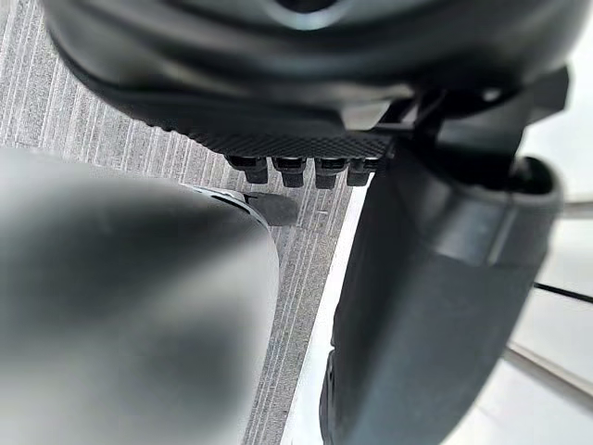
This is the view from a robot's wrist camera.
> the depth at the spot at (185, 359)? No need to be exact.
78 mm.
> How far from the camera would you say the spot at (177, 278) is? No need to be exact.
89 mm.
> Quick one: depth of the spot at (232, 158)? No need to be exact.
101 mm.
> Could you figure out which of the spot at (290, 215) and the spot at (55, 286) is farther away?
The spot at (290, 215).
